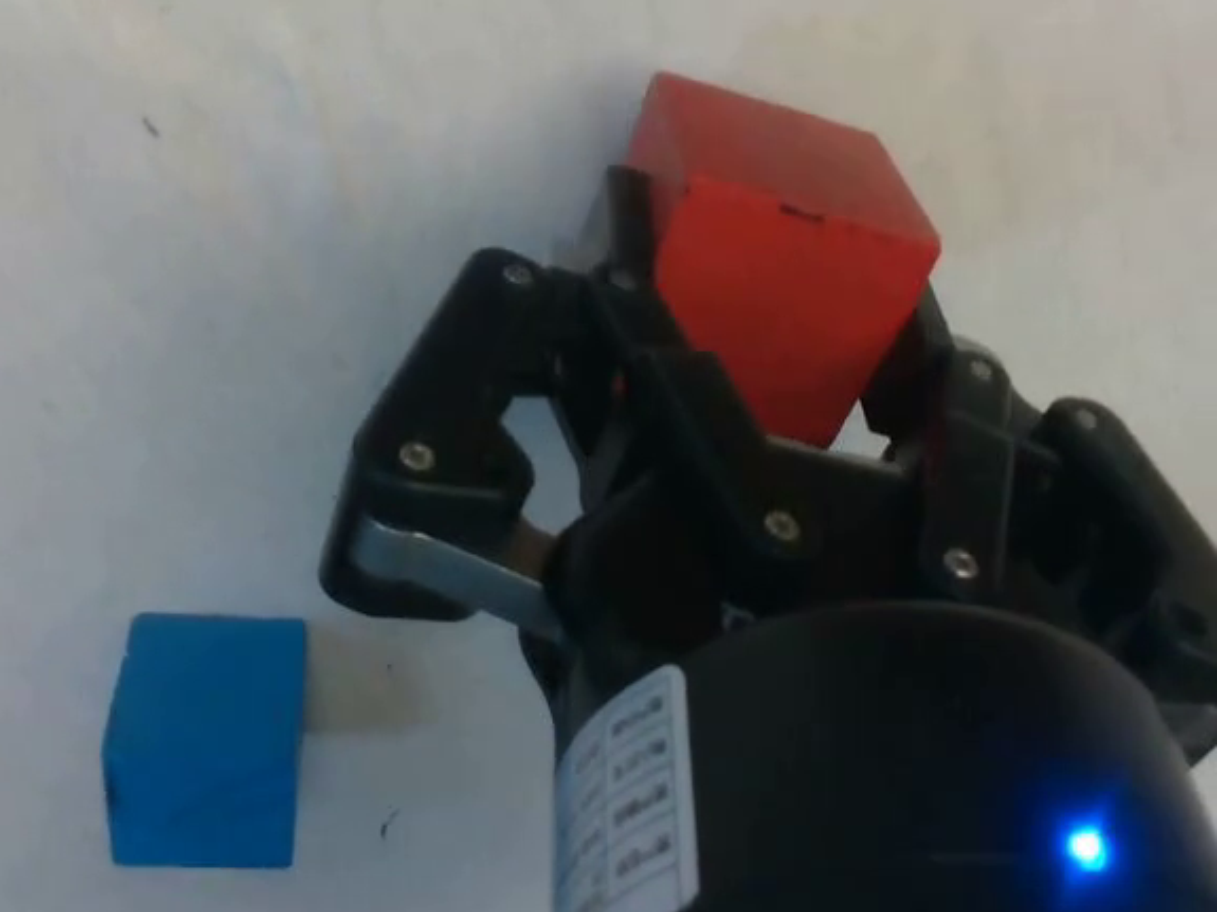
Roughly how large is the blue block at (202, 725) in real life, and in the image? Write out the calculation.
Physical span: about 6.7 cm
Opposite edges: (197, 867), (207, 617)
Span in pixels = sqrt((207 - 197)^2 + (867 - 617)^2) = 250 px
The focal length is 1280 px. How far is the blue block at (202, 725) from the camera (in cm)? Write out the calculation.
Depth = focal length * physical span / span in pixels = 1280 * 6.7 / 250 = 34.3 cm
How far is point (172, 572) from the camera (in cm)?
35.8
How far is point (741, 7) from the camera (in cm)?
27.8
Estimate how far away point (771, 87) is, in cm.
28.9
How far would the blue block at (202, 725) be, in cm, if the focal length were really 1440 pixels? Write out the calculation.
Depth = focal length * physical span / span in pixels = 1440 * 6.7 / 250 = 38.6 cm
